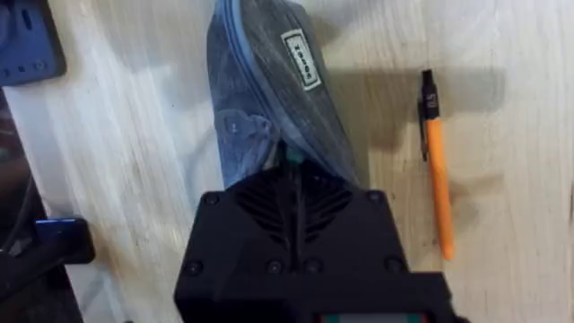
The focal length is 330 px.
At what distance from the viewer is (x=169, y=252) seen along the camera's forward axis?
306 mm

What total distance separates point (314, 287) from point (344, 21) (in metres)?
0.194

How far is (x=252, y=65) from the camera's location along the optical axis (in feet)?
0.611

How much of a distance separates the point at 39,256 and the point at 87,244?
3.7 centimetres

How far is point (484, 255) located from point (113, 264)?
1.093ft

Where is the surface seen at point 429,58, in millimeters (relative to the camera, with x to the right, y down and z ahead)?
(99, -70, 235)

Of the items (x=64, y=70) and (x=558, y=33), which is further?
(x=64, y=70)

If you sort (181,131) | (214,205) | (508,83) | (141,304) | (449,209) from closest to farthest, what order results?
(214,205) → (508,83) → (449,209) → (181,131) → (141,304)

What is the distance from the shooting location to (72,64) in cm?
27.8

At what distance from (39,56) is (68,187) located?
0.386 ft

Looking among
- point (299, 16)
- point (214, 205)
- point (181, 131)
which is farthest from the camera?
point (181, 131)

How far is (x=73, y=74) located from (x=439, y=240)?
1.094 feet

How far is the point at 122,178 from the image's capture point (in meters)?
0.296

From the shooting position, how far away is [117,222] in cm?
30.7

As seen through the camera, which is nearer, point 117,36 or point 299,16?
point 299,16

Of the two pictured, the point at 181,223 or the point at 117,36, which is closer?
the point at 117,36

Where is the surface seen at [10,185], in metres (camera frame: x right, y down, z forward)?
(-0.268, 0.027, 0.313)

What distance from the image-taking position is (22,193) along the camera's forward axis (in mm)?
313

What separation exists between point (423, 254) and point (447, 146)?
9.0 cm

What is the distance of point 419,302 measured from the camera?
9.9 centimetres

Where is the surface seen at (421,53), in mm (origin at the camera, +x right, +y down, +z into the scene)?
(94, -74, 235)

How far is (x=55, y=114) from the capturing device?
11.48 inches

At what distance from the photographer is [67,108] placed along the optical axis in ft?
0.944
